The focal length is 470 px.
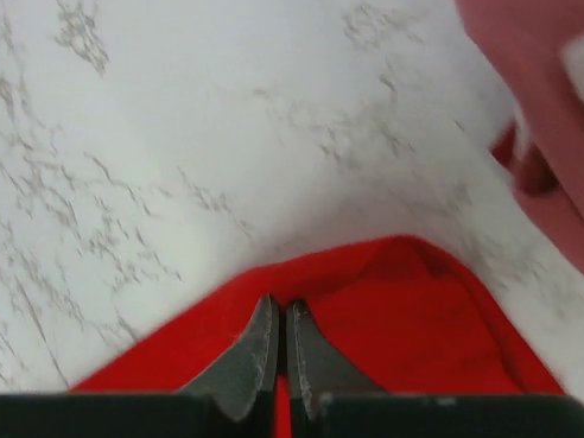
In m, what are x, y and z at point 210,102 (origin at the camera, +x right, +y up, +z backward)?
(-0.039, 0.056, -0.226)

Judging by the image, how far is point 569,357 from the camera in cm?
15.8

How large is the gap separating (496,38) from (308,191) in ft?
0.373

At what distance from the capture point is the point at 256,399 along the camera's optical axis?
0.071 m

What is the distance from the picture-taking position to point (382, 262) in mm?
189

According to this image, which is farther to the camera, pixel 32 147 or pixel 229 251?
pixel 32 147

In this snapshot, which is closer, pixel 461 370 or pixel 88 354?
pixel 461 370

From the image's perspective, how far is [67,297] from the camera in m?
0.288

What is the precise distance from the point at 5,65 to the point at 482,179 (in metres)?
0.302

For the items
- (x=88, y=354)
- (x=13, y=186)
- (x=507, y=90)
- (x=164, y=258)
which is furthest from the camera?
(x=13, y=186)

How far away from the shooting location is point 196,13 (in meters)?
0.228

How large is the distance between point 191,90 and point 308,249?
3.90 inches

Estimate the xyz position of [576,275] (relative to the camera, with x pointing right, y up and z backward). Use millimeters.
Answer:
(97, -19, -156)

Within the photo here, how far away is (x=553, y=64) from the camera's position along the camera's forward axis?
94mm

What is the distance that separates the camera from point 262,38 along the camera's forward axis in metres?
0.211

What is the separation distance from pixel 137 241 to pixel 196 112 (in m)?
0.079

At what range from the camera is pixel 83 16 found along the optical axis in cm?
26.7

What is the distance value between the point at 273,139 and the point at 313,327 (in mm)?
115

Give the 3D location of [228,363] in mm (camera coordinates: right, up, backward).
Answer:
(-13, -29, -90)

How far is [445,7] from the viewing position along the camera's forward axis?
0.173 meters

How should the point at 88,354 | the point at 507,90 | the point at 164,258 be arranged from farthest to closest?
the point at 88,354
the point at 164,258
the point at 507,90

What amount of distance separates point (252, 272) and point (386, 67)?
107mm

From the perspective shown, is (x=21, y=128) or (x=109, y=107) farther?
(x=21, y=128)
